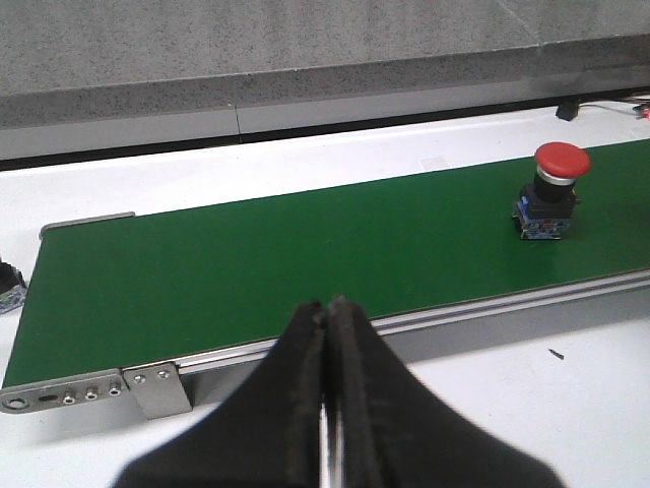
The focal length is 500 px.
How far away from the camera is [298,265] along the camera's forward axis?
0.391 metres

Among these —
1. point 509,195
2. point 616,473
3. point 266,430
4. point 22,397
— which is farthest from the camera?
point 509,195

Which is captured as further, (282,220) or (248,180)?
(248,180)

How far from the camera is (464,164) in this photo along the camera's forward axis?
587mm

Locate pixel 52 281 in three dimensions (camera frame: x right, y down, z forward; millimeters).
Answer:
(-209, 45, 383)

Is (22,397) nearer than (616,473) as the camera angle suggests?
Yes

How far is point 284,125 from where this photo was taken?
24.48 inches

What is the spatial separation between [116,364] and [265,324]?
10.0 cm

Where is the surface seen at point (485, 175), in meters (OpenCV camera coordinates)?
(0.149, -0.043, 0.464)

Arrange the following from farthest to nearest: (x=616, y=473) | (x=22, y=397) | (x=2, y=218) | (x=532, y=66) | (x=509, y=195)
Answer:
(x=532, y=66)
(x=2, y=218)
(x=509, y=195)
(x=616, y=473)
(x=22, y=397)

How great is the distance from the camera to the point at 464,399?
38.4 cm

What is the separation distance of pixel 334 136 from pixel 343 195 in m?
0.200

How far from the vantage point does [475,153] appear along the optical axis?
0.602 meters

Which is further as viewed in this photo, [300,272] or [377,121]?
[377,121]

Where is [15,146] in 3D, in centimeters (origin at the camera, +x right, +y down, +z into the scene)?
(-35.6, -8.6, 57.7)

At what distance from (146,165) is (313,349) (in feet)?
1.804

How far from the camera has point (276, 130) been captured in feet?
2.054

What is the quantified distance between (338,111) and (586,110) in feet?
1.090

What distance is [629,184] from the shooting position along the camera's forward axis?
446 mm

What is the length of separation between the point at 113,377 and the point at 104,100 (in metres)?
0.338

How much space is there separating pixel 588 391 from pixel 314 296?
223 mm

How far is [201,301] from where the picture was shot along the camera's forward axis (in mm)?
367

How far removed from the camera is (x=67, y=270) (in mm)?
390
